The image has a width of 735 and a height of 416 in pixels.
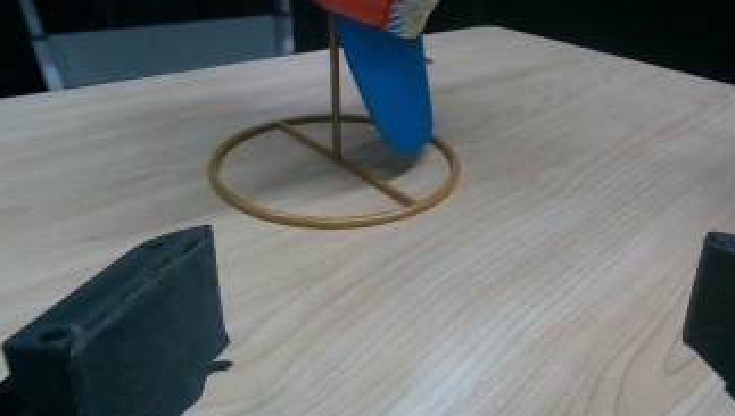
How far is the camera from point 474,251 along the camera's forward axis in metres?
0.25

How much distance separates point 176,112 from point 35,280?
0.21 meters

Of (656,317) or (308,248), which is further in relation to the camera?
(308,248)

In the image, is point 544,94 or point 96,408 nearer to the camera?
point 96,408

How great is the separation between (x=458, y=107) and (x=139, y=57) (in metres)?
1.53

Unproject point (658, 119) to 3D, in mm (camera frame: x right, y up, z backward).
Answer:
(261, 80, -425)

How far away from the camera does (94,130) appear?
374 millimetres

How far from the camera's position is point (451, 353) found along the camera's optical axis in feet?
0.62

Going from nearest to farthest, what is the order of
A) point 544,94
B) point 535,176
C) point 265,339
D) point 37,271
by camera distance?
point 265,339 < point 37,271 < point 535,176 < point 544,94

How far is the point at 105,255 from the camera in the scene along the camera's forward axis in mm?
244

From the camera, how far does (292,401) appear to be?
6.77 inches

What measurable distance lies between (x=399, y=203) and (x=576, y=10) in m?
1.39

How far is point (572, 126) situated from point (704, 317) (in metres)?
0.35

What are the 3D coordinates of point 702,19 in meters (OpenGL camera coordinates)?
(0.754, 0.427, -1.070)

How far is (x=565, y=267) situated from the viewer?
23.8 cm

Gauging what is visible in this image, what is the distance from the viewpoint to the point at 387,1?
25.2 centimetres

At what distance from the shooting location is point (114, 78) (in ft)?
5.44

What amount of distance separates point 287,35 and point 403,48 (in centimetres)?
172.1

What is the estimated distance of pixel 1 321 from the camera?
20.6 centimetres

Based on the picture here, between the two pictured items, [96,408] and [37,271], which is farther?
[37,271]

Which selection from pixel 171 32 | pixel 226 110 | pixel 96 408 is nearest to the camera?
pixel 96 408

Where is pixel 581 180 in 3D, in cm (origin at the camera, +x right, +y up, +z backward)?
(14.2, 1.8, -31.9)

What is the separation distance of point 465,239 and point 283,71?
0.33 metres
